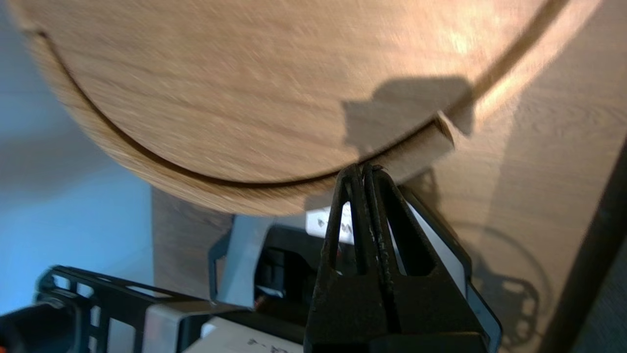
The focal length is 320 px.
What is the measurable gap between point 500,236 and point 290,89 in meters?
0.708

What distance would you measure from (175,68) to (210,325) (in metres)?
0.313

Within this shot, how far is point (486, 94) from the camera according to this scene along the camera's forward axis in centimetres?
14.3

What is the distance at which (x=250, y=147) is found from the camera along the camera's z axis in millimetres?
214

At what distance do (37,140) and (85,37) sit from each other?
63.8cm

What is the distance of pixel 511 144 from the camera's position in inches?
25.51

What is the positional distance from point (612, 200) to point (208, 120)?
0.779 meters

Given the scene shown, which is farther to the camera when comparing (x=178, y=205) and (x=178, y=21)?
(x=178, y=205)

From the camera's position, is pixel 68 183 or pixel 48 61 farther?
pixel 68 183

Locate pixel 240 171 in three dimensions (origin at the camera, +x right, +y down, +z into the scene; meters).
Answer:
(-0.051, -0.004, 0.220)

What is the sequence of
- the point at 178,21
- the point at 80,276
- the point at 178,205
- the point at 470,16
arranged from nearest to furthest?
the point at 470,16 < the point at 178,21 < the point at 80,276 < the point at 178,205

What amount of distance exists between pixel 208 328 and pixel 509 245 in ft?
2.168

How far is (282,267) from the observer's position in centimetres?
60.2

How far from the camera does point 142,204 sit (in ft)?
3.269

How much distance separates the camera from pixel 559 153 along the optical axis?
62.5 centimetres

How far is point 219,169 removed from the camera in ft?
0.737

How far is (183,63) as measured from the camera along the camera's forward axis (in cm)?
21.7

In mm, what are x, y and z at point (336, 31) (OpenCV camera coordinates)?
(12, -81, 174)

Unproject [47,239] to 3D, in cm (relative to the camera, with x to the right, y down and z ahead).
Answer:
(-65.2, 15.0, 76.4)

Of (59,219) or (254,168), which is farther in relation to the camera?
(59,219)

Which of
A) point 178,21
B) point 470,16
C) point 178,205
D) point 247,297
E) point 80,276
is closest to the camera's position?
point 470,16

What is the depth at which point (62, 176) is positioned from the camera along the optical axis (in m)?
0.764

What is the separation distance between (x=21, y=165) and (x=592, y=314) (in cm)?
118.8
